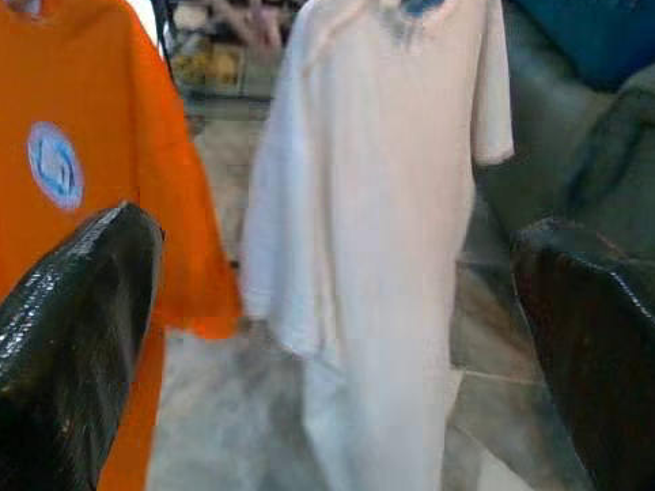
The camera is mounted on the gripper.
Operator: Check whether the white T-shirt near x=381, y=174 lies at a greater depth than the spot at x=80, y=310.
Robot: yes
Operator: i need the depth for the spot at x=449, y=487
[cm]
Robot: Estimated at 92.1 cm.
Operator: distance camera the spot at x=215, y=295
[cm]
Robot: Roughly 46.3 cm from the viewpoint.
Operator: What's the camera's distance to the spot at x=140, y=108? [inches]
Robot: 14.5 in, roughly.
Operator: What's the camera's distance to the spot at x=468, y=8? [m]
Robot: Close to 0.512 m.
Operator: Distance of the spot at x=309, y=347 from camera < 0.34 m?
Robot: no
